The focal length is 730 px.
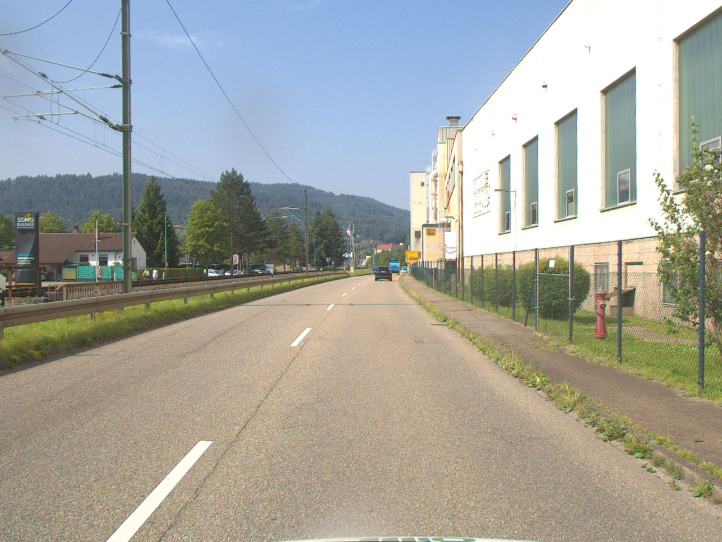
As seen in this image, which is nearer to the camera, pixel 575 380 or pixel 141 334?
pixel 575 380

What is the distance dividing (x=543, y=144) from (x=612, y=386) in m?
24.4

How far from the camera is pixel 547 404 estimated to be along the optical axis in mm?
8525

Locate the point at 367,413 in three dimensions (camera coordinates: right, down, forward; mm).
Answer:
(78, 1446, 7790)

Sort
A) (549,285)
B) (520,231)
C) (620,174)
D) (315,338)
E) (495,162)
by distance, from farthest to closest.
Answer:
1. (495,162)
2. (520,231)
3. (620,174)
4. (549,285)
5. (315,338)

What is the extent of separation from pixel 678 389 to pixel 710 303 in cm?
207

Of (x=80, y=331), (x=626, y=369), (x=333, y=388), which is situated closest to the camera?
(x=333, y=388)

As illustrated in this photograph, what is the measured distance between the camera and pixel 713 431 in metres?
6.48

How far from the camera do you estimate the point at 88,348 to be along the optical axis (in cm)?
1343

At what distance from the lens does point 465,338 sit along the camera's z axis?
52.8 ft

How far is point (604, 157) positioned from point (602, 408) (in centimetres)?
1911

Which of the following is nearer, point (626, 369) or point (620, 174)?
point (626, 369)

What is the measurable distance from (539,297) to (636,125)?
320 inches

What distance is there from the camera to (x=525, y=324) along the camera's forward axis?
18.5 meters

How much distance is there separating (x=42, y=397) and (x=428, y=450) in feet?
15.7

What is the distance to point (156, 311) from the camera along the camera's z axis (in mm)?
19259

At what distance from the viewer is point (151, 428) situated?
22.8 feet

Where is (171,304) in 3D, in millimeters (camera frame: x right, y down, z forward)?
(-5824, 975, 22571)

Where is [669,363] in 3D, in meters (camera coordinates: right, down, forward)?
(4.48, 1.28, 10.49)

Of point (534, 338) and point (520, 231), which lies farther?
point (520, 231)

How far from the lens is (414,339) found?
621 inches

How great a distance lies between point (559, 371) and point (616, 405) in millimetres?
2750

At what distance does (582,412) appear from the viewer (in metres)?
7.91
